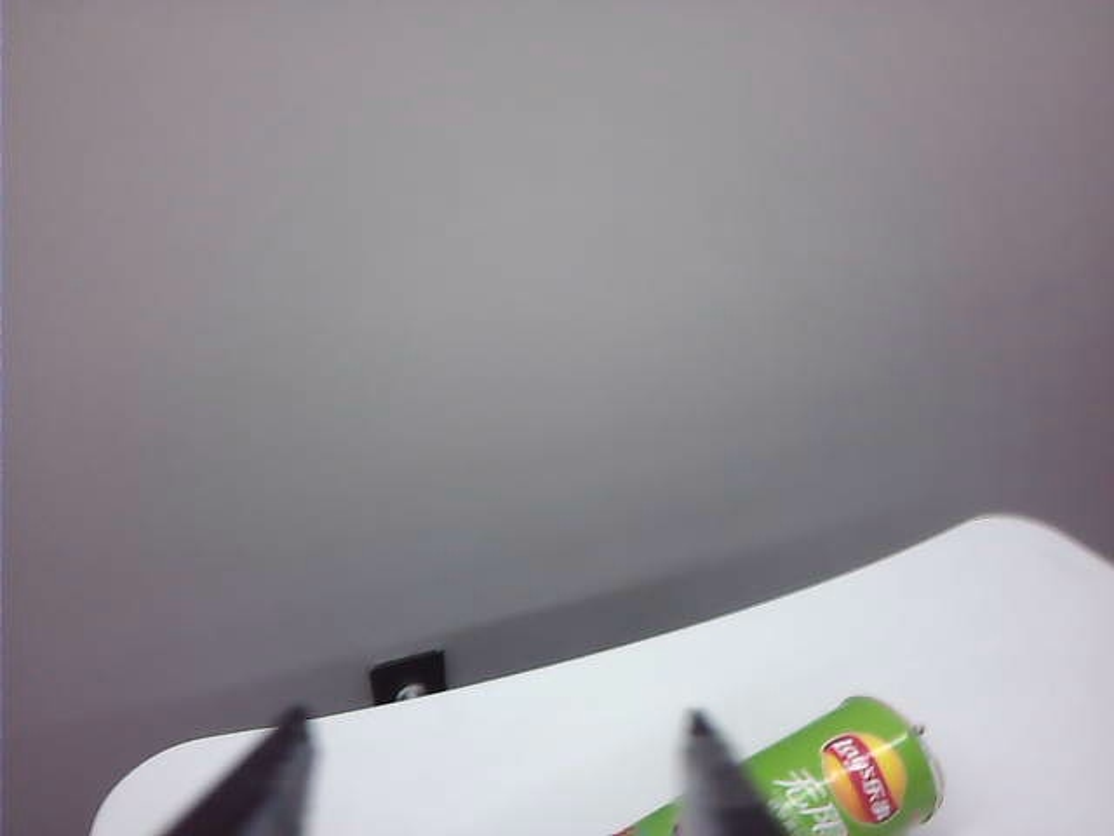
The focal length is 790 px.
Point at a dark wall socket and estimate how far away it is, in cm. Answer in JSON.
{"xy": [409, 676], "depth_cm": 94.1}
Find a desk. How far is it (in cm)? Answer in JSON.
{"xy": [975, 610], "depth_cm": 58.3}
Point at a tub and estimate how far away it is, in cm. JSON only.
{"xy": [853, 786], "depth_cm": 37.4}
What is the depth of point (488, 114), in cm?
69.6
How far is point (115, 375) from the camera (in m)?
0.687
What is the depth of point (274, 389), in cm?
73.9
